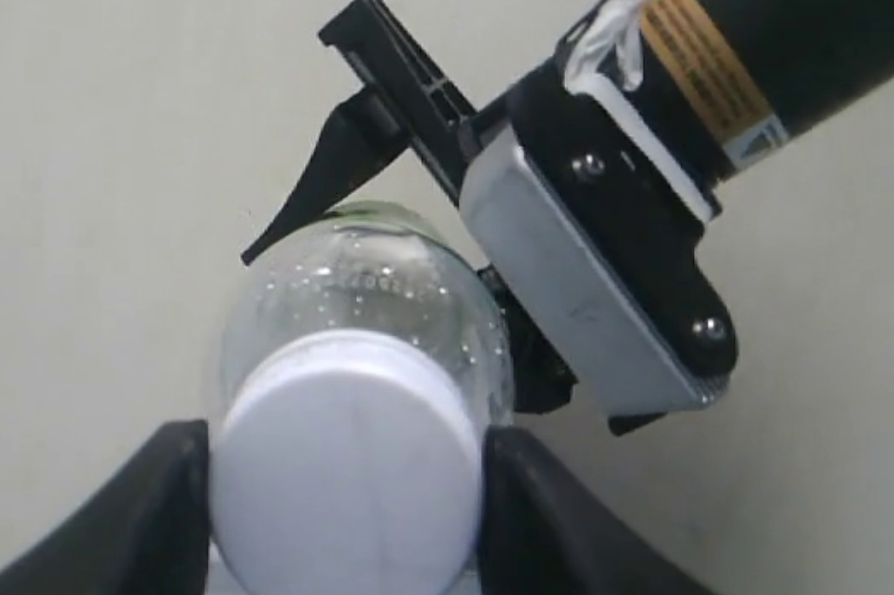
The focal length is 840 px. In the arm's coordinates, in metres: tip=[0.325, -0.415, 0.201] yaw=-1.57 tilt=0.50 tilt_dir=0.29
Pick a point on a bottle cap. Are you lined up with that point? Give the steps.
Bottle cap: at (347, 498)
Going straight down, the gripper lands at: (433, 407)
Gap right in the picture ≈ 0.002 m
Gap up in the picture ≈ 0.002 m
Picture right, in the arm's axes = (cos(yaw), sin(yaw)) = (cos(-1.57), sin(-1.57)) = (0.001, -1.000)
Picture up, in the arm's axes = (-sin(yaw), cos(yaw)) = (1.000, 0.001)
Move = gap right × picture right + gap up × picture up = 0.002 × (0.001, -1.000) + 0.002 × (1.000, 0.001) = (0.002, -0.002) m
Goal = tip + move = (0.325, -0.415) + (0.002, -0.002) = (0.327, -0.417) m
Distance to move = √(0.002² + (-0.002)²) = 0.003 m
Lined up (within 0.02 m)? 0.003 < 0.02, so yes
